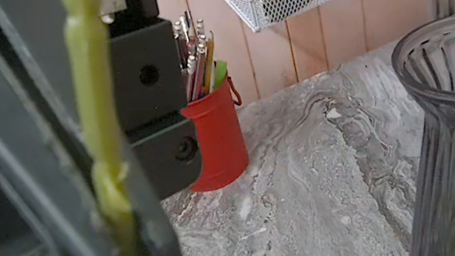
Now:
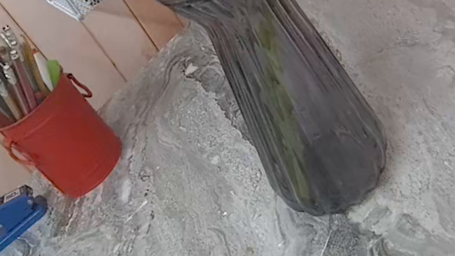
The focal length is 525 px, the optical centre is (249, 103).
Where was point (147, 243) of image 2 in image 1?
out of view
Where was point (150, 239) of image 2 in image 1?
out of view
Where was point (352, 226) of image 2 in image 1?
out of view
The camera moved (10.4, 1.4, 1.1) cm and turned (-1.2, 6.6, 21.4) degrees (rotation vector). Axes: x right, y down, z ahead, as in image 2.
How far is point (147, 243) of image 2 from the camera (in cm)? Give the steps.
Match in image 1: out of view, so can't triangulate
Estimated depth: about 50.7 cm
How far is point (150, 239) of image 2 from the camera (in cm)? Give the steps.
Match in image 1: out of view, so can't triangulate
Estimated depth: about 51.0 cm
